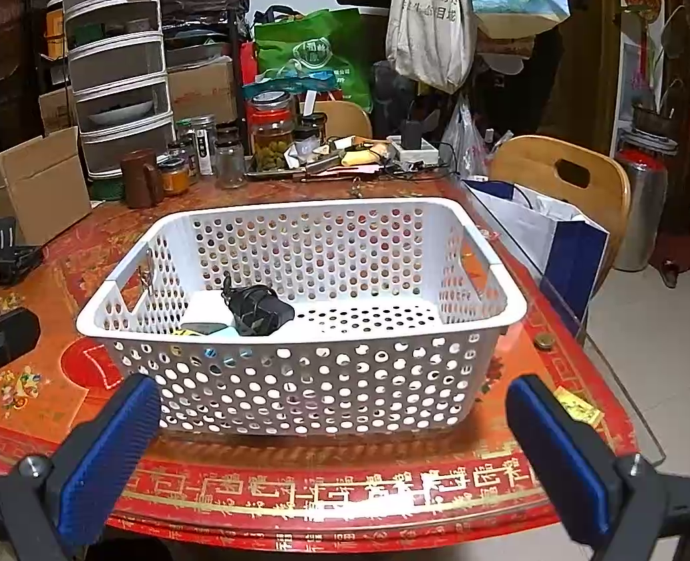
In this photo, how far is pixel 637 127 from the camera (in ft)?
5.673

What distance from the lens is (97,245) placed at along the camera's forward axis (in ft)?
2.150

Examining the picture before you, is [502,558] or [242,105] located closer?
[502,558]

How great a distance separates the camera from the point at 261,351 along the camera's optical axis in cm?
24.1

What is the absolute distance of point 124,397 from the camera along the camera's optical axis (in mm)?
93

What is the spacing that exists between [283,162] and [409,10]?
548 millimetres

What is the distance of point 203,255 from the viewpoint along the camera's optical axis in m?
0.436

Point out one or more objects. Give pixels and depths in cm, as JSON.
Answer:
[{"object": "red table", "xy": [338, 492], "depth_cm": 27.8}, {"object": "white basket", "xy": [311, 386], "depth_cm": 26.2}]

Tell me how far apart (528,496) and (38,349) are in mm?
556

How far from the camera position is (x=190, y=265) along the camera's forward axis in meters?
0.434

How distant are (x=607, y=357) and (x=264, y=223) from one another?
1594 mm

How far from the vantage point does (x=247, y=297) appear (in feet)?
1.306

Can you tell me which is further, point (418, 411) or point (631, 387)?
point (631, 387)

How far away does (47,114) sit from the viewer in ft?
3.632

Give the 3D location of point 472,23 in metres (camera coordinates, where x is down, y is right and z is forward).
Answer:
(-0.658, 0.335, 0.870)

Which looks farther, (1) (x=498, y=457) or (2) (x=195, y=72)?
(2) (x=195, y=72)

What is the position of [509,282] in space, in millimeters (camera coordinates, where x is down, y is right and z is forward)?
(2, 116, 274)

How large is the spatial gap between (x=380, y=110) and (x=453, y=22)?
0.549m
